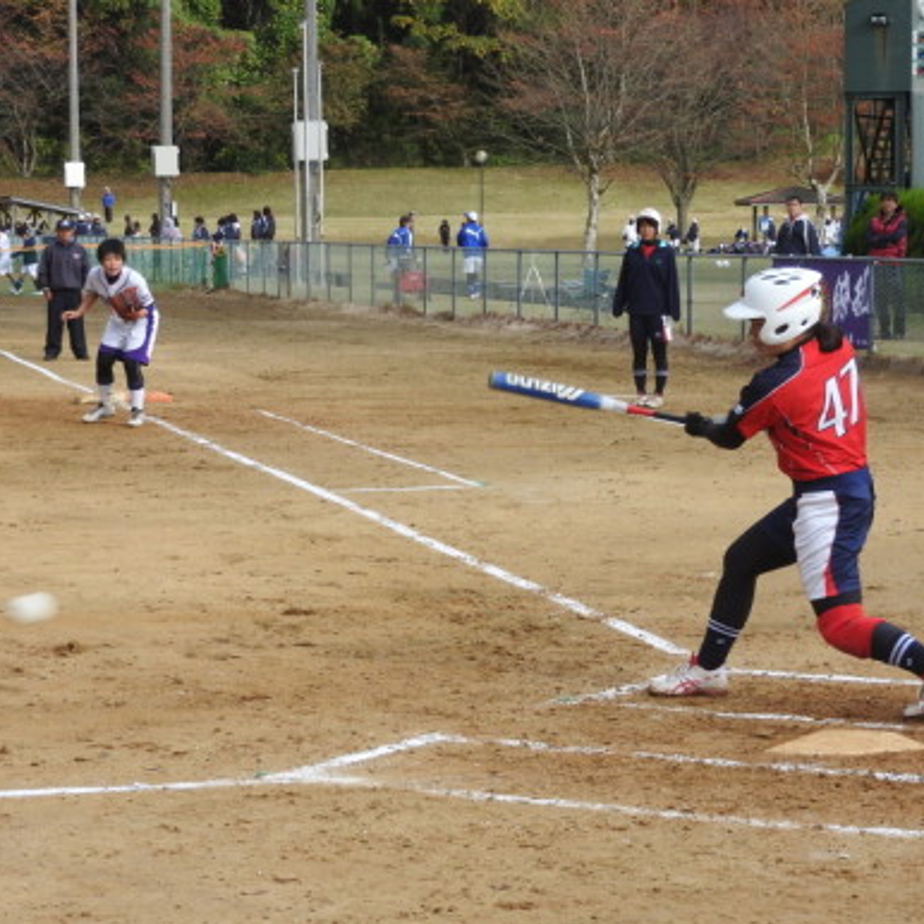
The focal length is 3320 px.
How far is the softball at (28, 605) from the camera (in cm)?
1160.0
